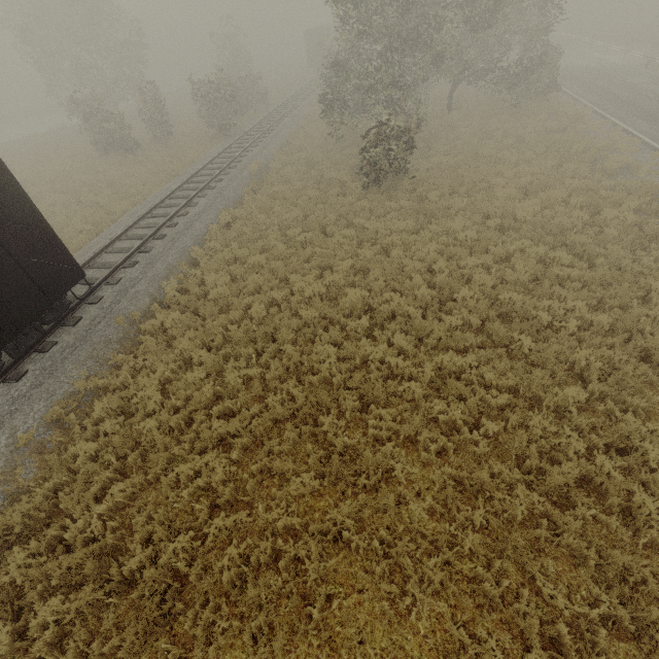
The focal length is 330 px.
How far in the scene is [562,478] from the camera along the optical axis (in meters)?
5.86

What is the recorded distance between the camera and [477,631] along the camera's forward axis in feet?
15.4

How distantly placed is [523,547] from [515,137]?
20638 mm

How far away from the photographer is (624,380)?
23.0 feet

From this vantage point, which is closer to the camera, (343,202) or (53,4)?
(343,202)

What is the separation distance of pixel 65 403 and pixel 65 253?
4073 mm

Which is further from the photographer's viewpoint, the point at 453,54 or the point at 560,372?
the point at 453,54

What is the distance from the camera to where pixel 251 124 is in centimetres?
2819

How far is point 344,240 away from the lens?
41.0 ft

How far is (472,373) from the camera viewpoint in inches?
301

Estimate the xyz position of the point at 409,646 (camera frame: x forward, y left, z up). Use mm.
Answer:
(4605, -1115, -4426)

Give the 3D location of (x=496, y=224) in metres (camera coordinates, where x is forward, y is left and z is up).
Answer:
(12.36, -6.28, 3.92)

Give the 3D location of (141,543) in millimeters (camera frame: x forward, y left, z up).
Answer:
(5867, 3346, -3805)

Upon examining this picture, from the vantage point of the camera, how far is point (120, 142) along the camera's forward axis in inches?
1014

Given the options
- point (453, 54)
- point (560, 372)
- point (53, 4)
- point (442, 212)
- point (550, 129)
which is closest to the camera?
point (560, 372)

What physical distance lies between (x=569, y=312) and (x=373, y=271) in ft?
17.8

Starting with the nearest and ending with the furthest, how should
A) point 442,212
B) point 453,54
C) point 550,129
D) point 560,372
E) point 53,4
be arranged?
point 560,372 → point 442,212 → point 453,54 → point 550,129 → point 53,4

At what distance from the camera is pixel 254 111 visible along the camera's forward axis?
31734mm

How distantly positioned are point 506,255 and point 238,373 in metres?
9.54

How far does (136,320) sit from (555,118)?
26.3 m

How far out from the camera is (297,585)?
5.31 m

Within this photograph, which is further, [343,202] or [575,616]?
[343,202]

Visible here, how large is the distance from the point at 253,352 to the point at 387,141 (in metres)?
13.1
